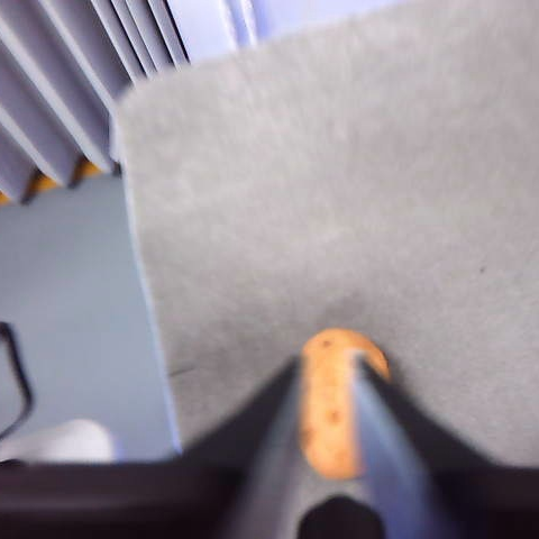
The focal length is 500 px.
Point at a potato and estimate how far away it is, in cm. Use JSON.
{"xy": [332, 409], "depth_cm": 29.3}
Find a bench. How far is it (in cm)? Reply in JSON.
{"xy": [472, 226], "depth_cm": 40.7}
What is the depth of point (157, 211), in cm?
44.3
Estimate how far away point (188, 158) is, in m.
0.47
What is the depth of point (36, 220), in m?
1.41
